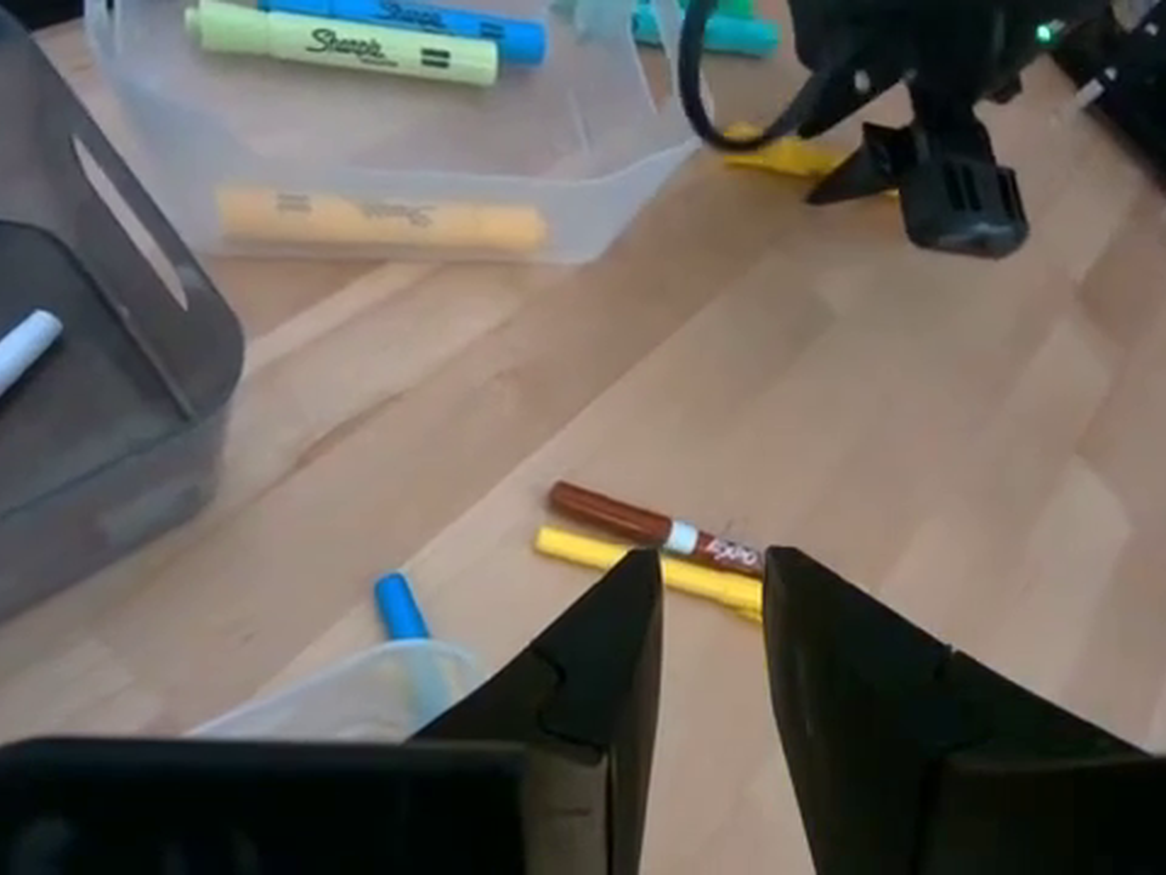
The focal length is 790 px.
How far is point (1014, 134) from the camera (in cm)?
52.2
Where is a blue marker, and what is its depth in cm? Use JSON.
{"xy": [761, 40], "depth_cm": 43.4}
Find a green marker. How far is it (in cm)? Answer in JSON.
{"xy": [355, 49], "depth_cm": 32.0}
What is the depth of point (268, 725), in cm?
23.4
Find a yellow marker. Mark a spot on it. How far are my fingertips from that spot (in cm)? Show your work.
Where the fingertips would meet: at (687, 582), depth ≈ 11.0 cm
Yellow marker: at (263, 217), depth ≈ 27.6 cm
Forward = object depth - fingertip depth = 27.6 - 11.0 = 16.6 cm
Right of the fingertips ≈ -13.4 cm
Down from the fingertips ≈ -9.9 cm
Distance = √(forward² + right² + down²) = √(16.6² + (-13.4)² + (-9.9)²) = 23.5 cm
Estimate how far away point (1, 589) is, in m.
0.210
